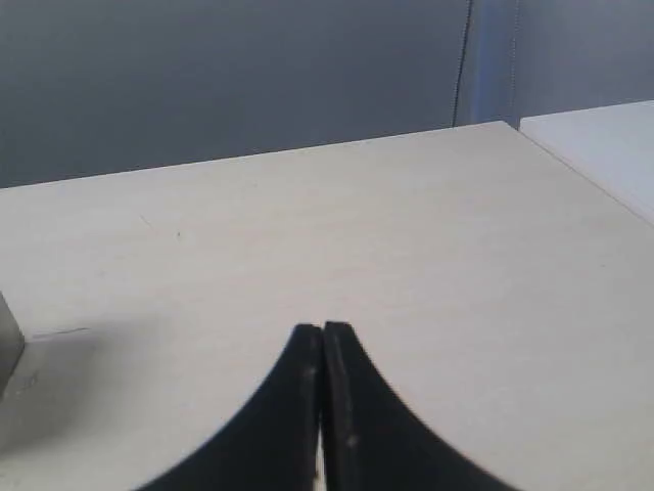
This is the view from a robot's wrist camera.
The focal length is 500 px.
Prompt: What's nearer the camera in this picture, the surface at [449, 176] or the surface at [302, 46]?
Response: That's the surface at [449, 176].

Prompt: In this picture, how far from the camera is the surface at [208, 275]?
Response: Maybe 17.6 inches.

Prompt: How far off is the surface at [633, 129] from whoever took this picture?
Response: About 24.6 inches from the camera.

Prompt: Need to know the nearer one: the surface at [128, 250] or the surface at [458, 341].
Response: The surface at [458, 341] is nearer the lens.

